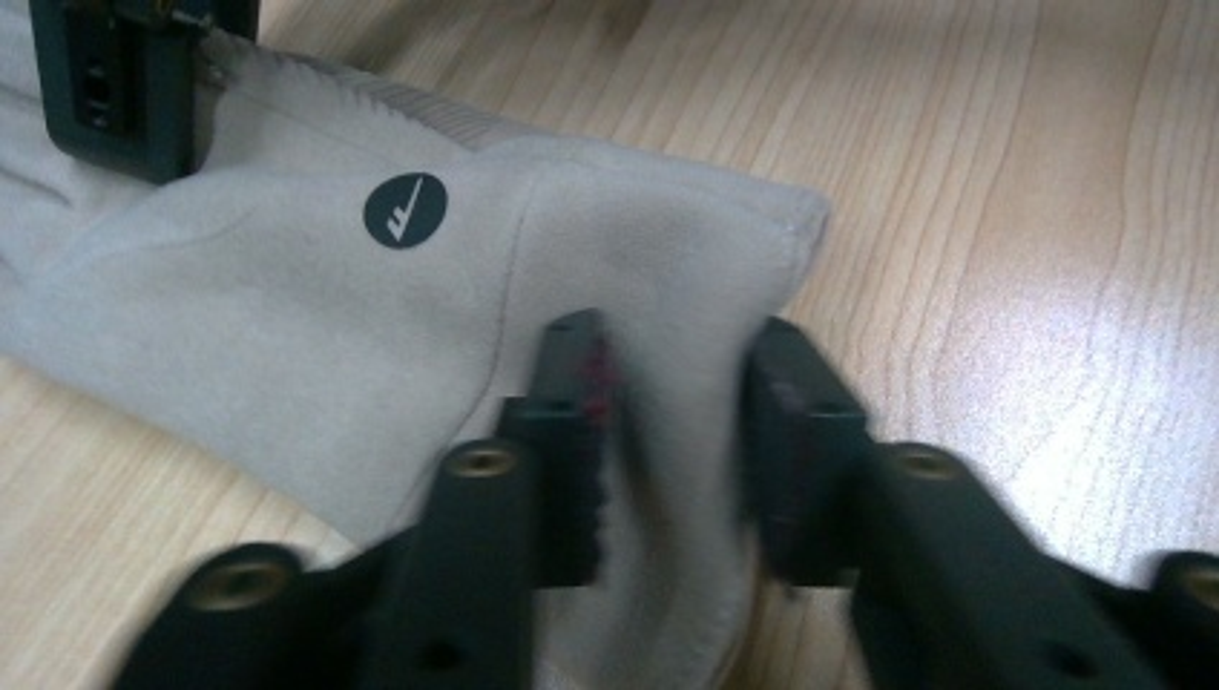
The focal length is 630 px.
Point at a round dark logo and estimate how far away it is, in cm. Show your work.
Pixel: (409, 202)
Endpoints: (376, 238), (435, 179)
Span in the image = √((435 - 376)² + (238 - 179)²) = 83 px
True span ≈ 1.5 cm
Depth = focal length × true span / span in the image = 630 × 1.5 / 83 = 11.4 cm
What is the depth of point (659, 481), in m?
0.092
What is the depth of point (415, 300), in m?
0.110
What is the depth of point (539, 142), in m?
0.132
